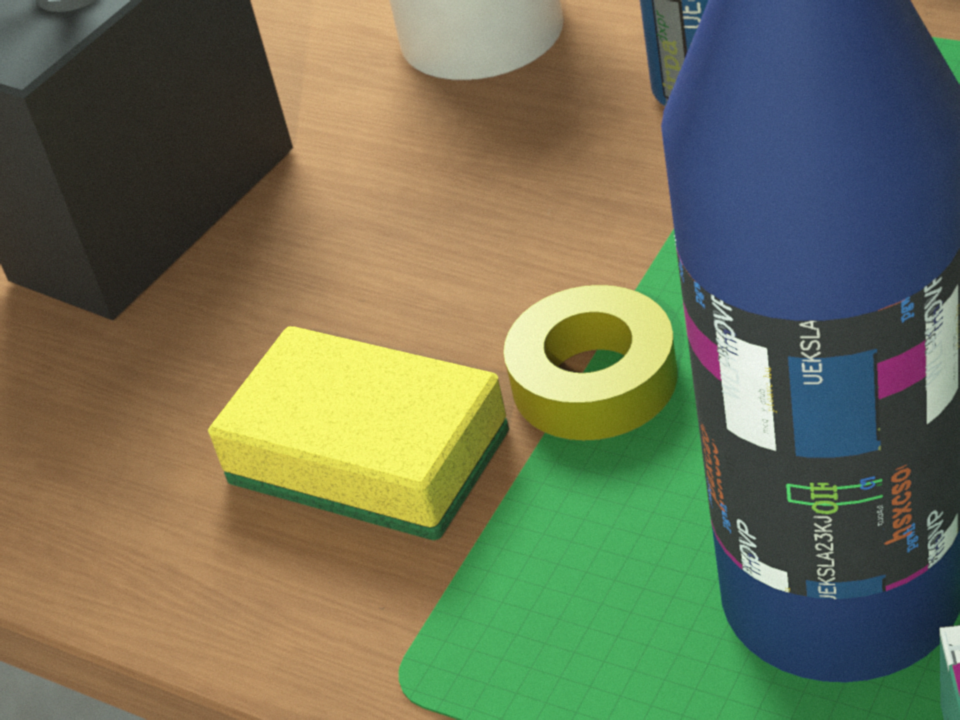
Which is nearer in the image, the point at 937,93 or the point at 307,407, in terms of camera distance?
the point at 937,93

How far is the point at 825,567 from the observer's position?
554 millimetres

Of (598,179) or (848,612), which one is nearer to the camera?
(848,612)

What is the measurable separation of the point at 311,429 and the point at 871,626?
8.11 inches

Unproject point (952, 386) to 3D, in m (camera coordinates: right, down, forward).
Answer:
(0.128, 0.007, 0.527)

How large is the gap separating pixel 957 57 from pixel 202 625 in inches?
15.50

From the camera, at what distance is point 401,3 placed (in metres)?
0.844

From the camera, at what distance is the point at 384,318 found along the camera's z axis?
749 millimetres

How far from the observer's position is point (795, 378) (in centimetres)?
50.4

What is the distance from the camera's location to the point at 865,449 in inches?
20.48

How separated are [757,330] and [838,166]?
0.056m

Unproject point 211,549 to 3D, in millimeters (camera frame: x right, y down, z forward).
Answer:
(-93, 66, 675)

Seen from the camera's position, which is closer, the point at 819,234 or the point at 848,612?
the point at 819,234

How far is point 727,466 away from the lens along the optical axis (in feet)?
1.796

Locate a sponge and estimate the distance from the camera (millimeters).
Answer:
[361, 431], 664 millimeters

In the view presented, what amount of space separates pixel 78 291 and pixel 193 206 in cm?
5.9

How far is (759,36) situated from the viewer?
1.489ft

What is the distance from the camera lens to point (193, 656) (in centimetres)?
64.1
